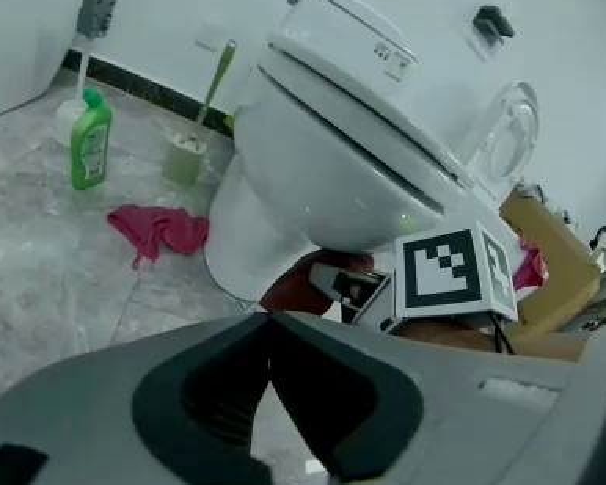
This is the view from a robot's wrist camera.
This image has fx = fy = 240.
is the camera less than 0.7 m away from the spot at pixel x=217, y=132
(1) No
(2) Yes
(1)
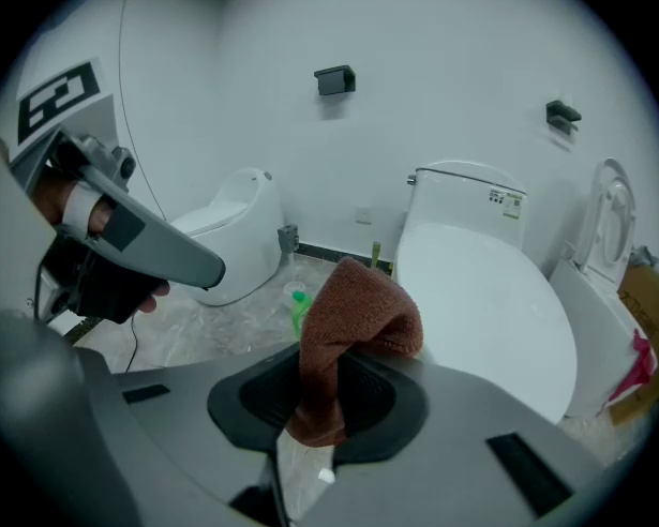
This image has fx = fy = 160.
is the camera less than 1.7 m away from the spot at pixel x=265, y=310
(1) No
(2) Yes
(2)
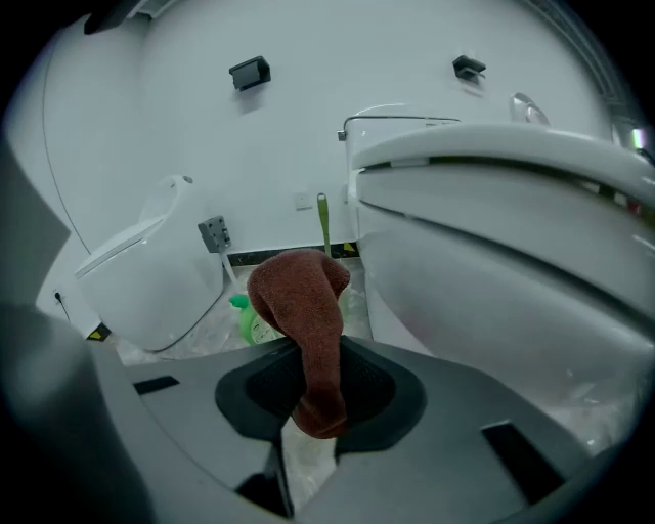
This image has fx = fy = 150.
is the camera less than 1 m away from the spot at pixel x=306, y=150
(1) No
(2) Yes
(2)
